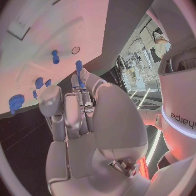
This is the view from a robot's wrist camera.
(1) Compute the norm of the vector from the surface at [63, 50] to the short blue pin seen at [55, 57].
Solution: About 2.6 centimetres
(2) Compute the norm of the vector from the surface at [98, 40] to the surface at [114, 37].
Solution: About 6.8 centimetres
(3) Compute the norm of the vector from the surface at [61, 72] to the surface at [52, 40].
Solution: About 11.3 centimetres
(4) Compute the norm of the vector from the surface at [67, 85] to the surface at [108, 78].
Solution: About 50.6 centimetres
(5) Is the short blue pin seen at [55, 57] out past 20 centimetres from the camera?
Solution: No
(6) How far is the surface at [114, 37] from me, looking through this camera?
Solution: About 16.5 centimetres
